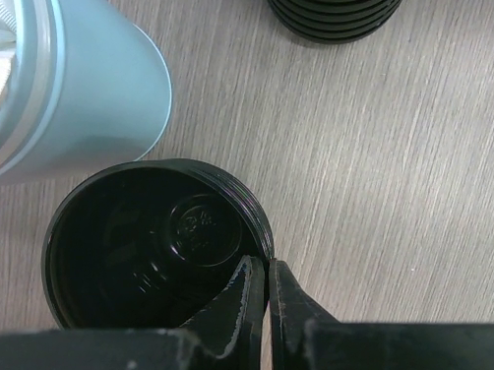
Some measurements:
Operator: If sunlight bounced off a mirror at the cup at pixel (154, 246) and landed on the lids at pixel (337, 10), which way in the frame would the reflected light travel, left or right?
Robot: right
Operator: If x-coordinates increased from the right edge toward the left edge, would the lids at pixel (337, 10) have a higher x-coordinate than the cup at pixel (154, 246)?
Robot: no
